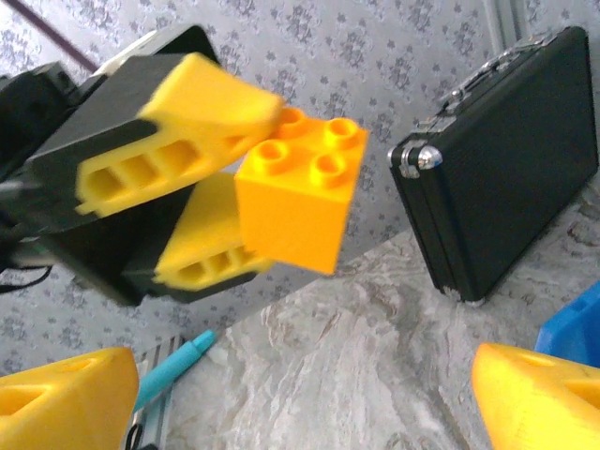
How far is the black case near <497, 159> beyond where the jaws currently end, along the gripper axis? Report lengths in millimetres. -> 300
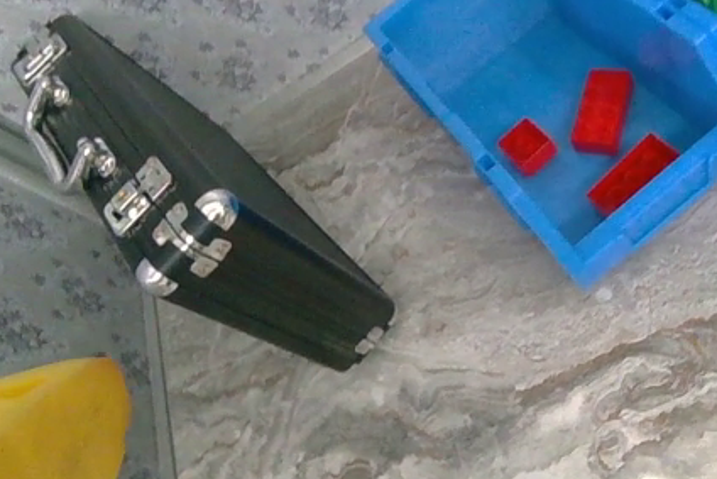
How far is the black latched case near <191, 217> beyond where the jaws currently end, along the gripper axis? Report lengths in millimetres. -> 214
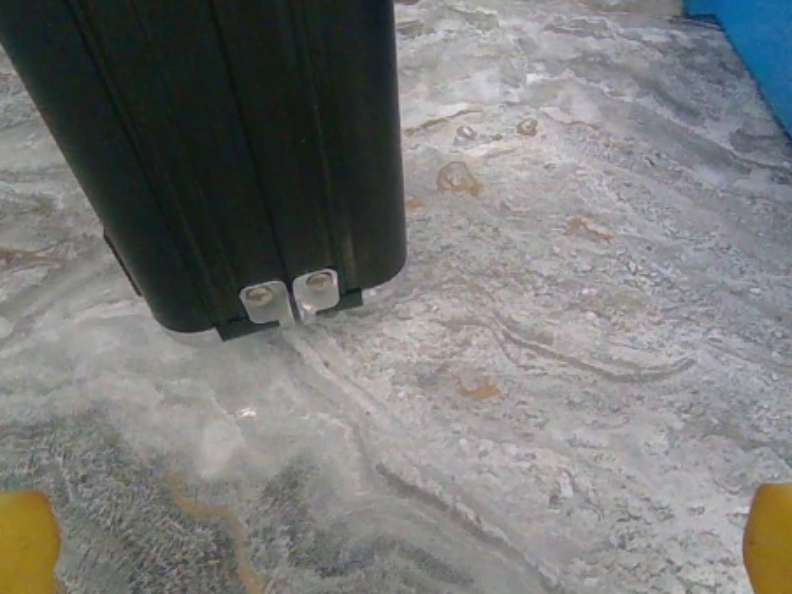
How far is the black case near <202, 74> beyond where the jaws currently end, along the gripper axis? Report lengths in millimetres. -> 46
